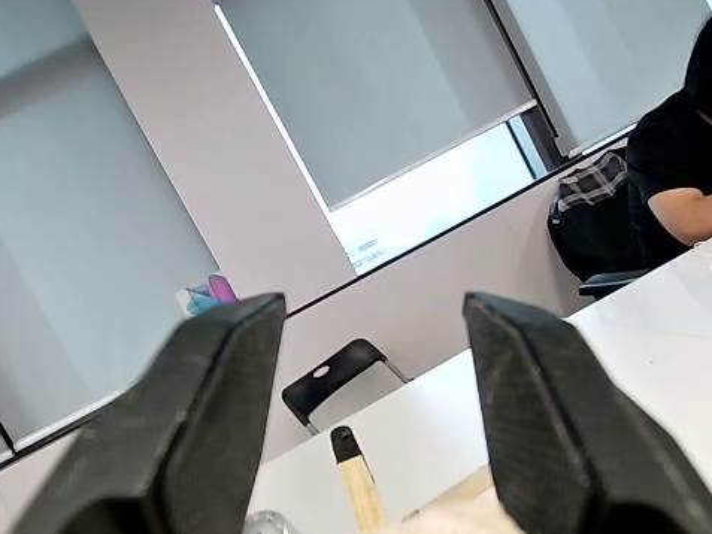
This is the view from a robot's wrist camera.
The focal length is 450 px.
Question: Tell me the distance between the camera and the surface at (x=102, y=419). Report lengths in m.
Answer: About 0.06 m

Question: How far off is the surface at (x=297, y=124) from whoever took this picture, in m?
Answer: About 1.95 m

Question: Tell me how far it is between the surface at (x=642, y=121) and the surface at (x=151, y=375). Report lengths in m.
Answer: About 1.25 m

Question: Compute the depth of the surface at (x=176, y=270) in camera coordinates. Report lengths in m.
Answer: About 1.86 m

